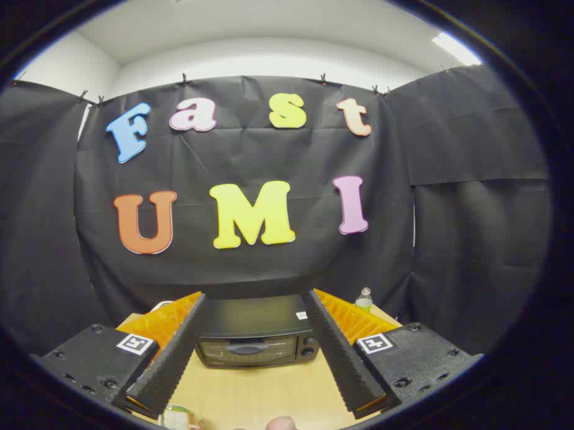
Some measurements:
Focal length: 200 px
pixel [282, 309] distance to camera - 54.5 centimeters
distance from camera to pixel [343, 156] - 105.0 centimeters
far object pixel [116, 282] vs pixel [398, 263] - Pixel [398, 263]
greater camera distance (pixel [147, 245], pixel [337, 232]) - Pixel [337, 232]
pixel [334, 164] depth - 102.6 centimeters
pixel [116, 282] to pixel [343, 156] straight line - 138.6 centimeters
